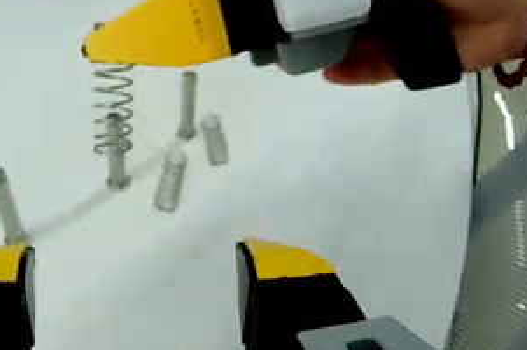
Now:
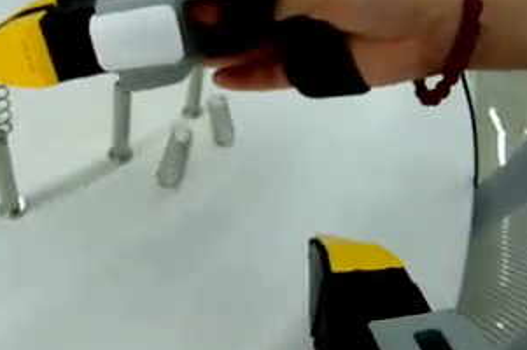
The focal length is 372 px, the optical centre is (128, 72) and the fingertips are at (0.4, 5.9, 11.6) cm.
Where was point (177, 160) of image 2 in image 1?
[174, 183]
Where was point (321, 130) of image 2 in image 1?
[315, 141]
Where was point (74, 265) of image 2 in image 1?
[78, 290]
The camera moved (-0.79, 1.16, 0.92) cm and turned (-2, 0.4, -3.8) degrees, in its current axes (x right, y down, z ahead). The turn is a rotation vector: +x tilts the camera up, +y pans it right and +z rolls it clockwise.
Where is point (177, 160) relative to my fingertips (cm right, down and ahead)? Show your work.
Same point in image 1: (174, 183)
Lens distortion: small
Without the rotation = (174, 183) rotated by (2, -0.4, 3.8) degrees = (164, 172)
Shift in x = 164 - 177 = -13 px
Pixels from centre = 164 - 128 = 36 px
Depth = (focal length · move right - pixels from centre · move ahead) / shift = (372 · (-0.79) - 36 · 0.92) / (-13) = (-293.88 - 33.12) / (-13) = -327 / (-13) = 25.2 cm
Right of the camera ≈ 3.4 cm
Down from the camera ≈ 6.2 cm
From the fingertips = (right, down, depth) - fingertips = (3.4, 6.2, 25.2) - (0.4, 5.9, 11.6) = (3.0, 0.3, 13.6) cm
Between the fingers? no
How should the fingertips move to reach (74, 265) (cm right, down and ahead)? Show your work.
Same point in image 1: (78, 290)
Lens distortion: too large to triangulate
Depth ≈ 17.4 cm
Right of the camera ≈ -2.8 cm
Down from the camera ≈ 10.1 cm
From the fingertips = (right, down, depth) - fingertips = (-2.8, 10.1, 17.4) - (0.4, 5.9, 11.6) = (-3.2, 4.2, 5.8) cm
Between the fingers? no
